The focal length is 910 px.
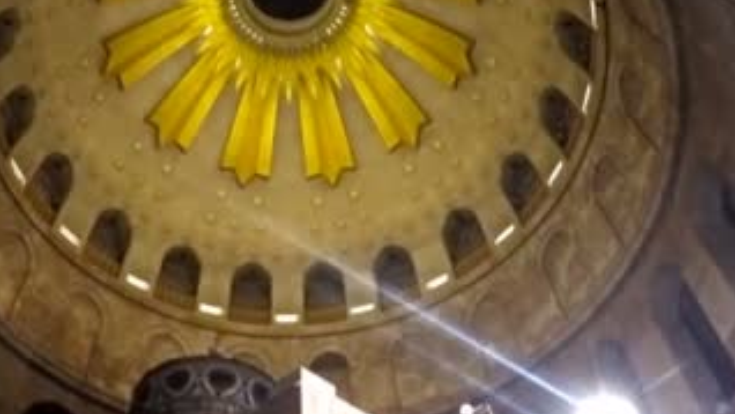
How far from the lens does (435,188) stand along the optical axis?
20016mm

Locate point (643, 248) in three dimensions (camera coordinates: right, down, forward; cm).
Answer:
(449, 68, 1519)

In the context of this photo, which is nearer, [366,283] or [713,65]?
[713,65]

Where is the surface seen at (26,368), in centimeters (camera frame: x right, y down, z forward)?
(-598, 284, 1562)

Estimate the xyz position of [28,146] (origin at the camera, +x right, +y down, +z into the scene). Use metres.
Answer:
(-6.51, -1.16, 17.18)

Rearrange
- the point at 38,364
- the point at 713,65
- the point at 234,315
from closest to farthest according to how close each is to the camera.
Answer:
the point at 713,65, the point at 38,364, the point at 234,315

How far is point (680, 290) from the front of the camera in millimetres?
14969

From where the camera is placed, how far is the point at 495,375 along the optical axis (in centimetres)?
1737

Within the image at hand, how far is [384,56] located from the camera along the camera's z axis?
20763 millimetres

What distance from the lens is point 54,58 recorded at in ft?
58.1

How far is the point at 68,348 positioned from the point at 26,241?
214 centimetres

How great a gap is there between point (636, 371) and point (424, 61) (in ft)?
27.7

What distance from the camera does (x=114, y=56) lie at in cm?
1922

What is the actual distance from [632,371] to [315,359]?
660 cm

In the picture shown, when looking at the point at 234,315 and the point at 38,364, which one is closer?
the point at 38,364

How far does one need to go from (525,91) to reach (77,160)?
920 centimetres

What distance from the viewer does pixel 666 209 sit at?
1473 centimetres

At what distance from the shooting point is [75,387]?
16266 millimetres

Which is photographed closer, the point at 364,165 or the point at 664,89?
the point at 664,89

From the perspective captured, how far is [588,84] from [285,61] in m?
7.28

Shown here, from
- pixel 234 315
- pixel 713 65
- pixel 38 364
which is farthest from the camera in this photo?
pixel 234 315

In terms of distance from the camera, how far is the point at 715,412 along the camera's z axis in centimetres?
1353

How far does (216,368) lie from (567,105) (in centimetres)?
837
